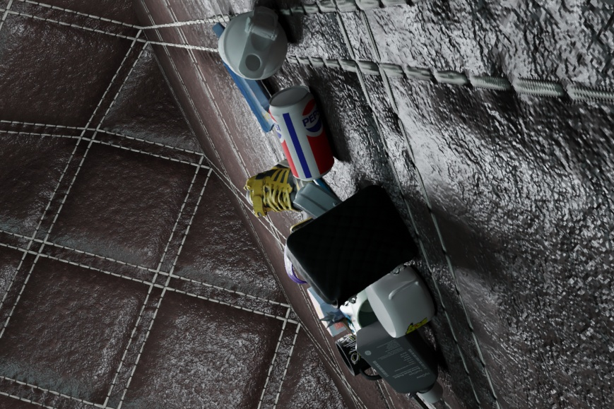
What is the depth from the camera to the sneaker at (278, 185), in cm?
131.3
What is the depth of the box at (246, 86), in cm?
125.5
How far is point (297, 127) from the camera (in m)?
0.956
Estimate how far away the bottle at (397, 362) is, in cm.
103.3
